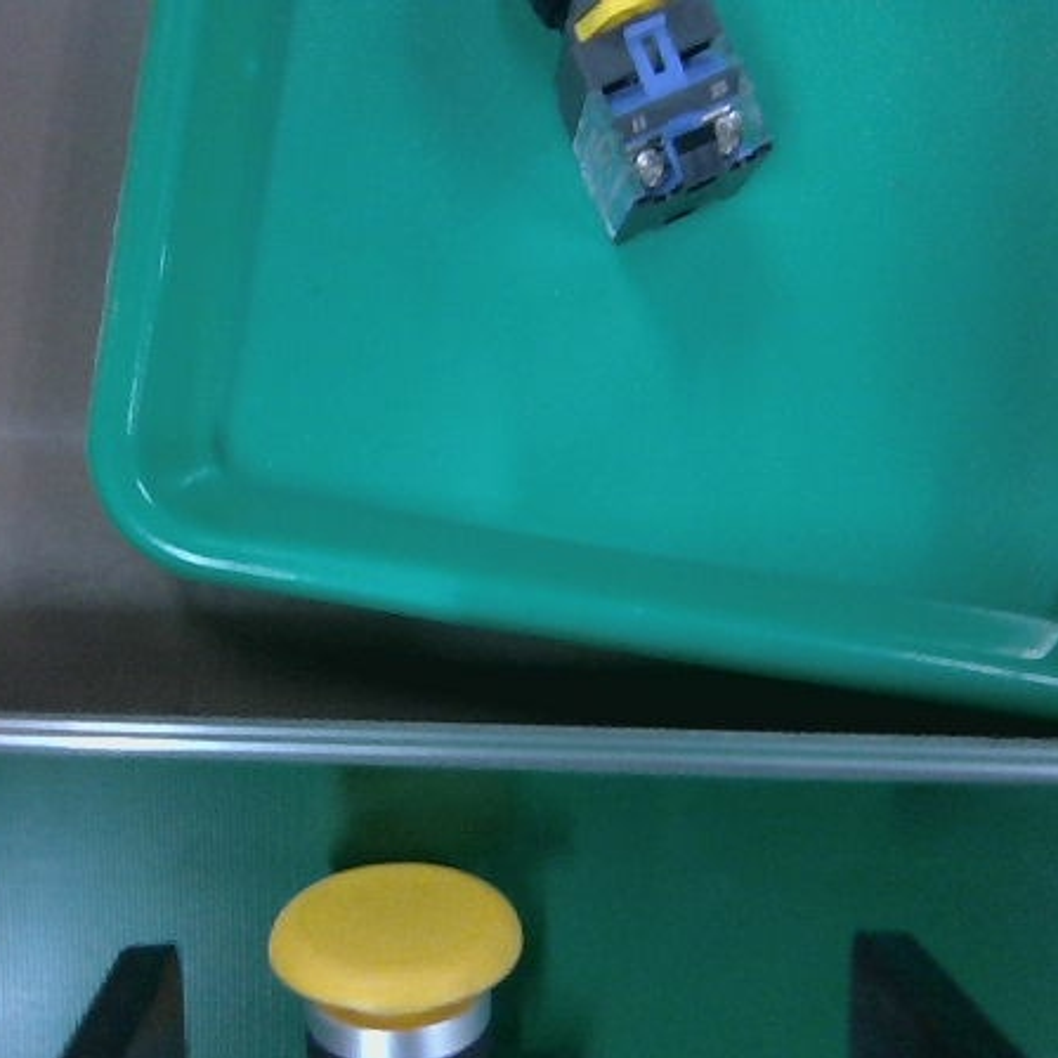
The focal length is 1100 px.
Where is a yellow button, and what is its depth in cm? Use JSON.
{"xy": [393, 943], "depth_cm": 18.0}
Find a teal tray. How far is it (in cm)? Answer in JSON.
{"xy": [839, 430], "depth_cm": 24.9}
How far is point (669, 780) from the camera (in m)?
0.186
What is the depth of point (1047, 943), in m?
0.185
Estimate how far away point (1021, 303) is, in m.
0.247
